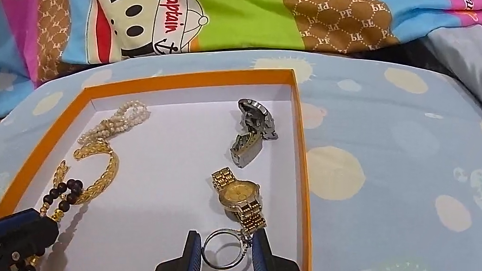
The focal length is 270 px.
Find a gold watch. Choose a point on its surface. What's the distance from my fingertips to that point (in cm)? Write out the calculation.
Where the fingertips would meet: pixel (228, 248), depth ≈ 12.9 cm
Gold watch: pixel (238, 197), depth ≈ 15.1 cm
Forward = object depth - fingertip depth = 15.1 - 12.9 = 2.2 cm
Right of the fingertips ≈ 0.6 cm
Down from the fingertips ≈ -2.3 cm
Total distance = sqrt(forward^2 + right^2 + down^2) = sqrt(2.2^2 + 0.6^2 + (-2.3)^2) = 3.2 cm
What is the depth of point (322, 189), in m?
0.162
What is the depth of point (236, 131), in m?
0.210
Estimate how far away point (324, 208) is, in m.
0.153
